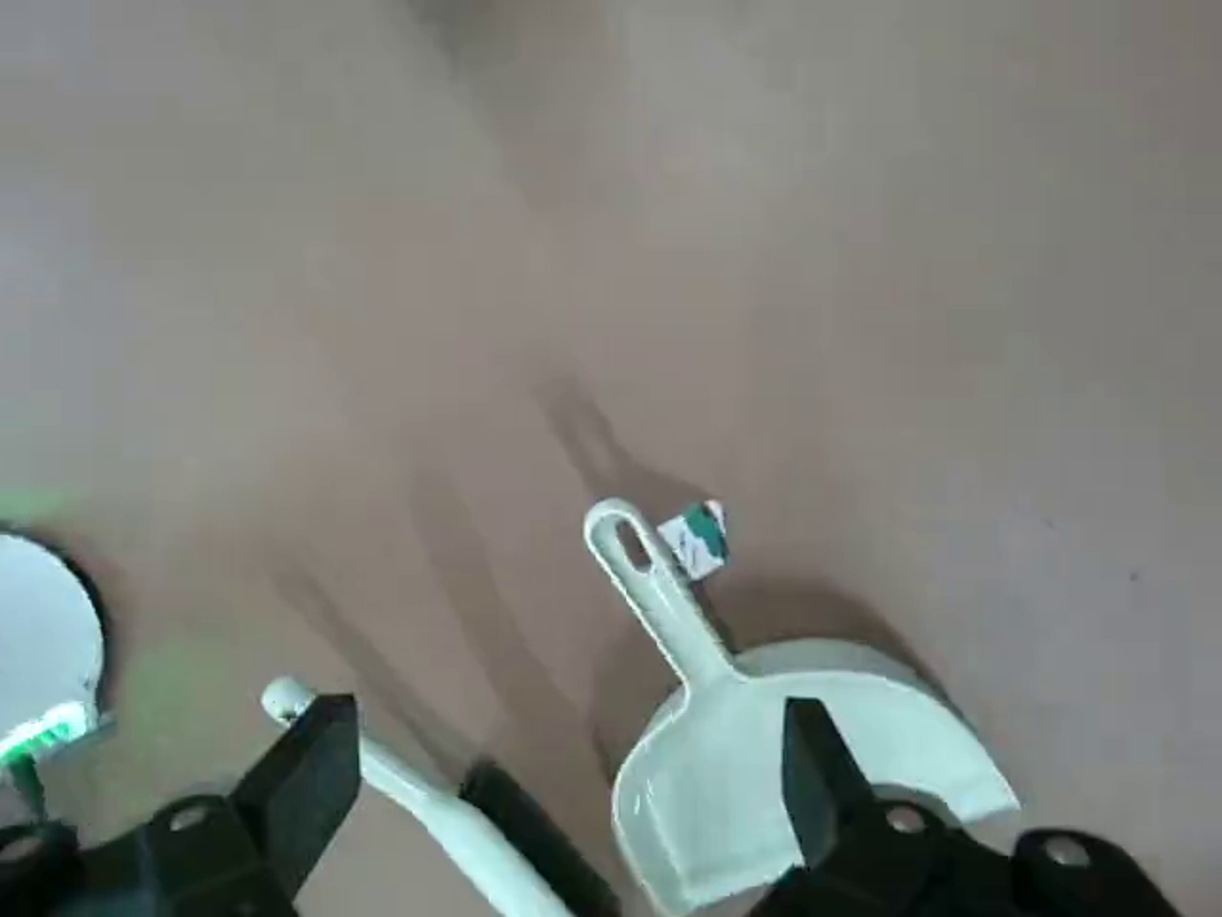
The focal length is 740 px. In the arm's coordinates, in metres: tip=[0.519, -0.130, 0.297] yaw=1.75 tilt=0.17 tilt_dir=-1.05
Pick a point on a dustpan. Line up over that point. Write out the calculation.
Dustpan: at (697, 803)
Going straight down, the gripper lands at: (689, 463)
Error right in the image ≈ 0.009 m
Error up in the image ≈ -0.226 m
Image right, in the arm's axes = (cos(yaw), sin(yaw)) = (cos(1.75), sin(1.75)) = (-0.178, 0.984)
Image up, in the arm's axes = (-sin(yaw), cos(yaw)) = (-0.984, -0.178)
Move = error right · image right + error up · image up = 0.009 · (-0.178, 0.984) + (-0.226) · (-0.984, -0.178) = (0.221, 0.049) m
Target = tip + move = (0.519, -0.130) + (0.221, 0.049) = (0.740, -0.081) m
Length of the move = √(0.221² + 0.049²) = 0.226 m
Already lined up (within 0.02 m)? 0.226 ≥ 0.02, so no
